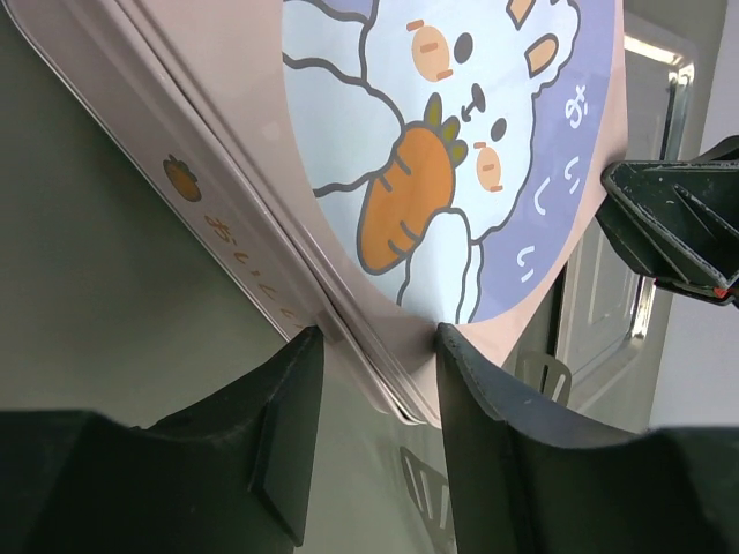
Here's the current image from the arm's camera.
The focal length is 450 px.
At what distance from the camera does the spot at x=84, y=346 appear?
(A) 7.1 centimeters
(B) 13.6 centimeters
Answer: B
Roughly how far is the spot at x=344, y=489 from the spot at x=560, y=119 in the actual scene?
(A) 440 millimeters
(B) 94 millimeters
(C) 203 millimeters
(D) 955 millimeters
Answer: C
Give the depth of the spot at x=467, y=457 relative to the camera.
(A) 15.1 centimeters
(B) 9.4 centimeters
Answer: B
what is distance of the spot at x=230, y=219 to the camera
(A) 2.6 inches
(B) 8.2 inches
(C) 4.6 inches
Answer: C
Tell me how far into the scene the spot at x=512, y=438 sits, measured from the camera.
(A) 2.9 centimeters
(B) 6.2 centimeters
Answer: B
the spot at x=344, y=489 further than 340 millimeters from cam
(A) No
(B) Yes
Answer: A
